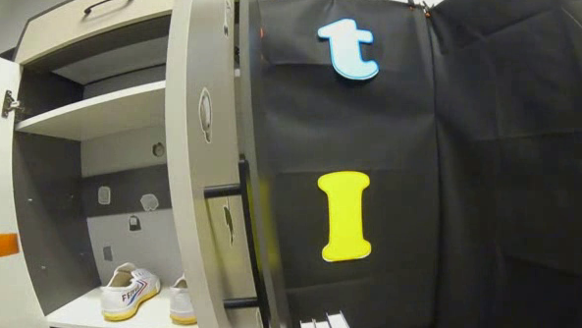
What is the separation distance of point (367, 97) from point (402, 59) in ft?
0.802

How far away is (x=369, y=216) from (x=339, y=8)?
89.5 cm

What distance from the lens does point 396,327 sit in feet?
3.154

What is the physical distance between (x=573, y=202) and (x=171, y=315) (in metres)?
0.889

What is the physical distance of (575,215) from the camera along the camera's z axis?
48.9 centimetres

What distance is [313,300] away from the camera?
0.937 meters

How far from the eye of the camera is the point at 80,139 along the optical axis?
721 mm

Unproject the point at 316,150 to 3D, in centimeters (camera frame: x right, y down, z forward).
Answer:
(7.9, -4.8, 98.5)

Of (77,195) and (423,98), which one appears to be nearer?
(77,195)

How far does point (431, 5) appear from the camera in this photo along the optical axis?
112.1cm

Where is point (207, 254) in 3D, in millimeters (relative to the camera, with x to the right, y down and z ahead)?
(-60, 70, 205)

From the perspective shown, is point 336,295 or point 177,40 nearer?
point 177,40

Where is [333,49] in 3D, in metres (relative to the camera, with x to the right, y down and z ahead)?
(0.136, -0.458, 1.029)

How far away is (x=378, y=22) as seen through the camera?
42.52 inches

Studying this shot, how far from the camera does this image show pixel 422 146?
40.35 inches

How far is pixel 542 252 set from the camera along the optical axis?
57.3 centimetres

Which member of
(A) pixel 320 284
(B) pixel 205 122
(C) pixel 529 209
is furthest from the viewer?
(A) pixel 320 284

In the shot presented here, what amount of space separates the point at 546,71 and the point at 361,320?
106.8 centimetres

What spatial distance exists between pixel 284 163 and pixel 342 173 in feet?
0.616

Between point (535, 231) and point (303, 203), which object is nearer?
point (535, 231)

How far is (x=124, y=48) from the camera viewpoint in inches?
22.32

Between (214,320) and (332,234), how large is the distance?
0.813m

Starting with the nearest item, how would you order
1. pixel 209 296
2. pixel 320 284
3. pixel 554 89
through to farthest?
pixel 209 296
pixel 554 89
pixel 320 284
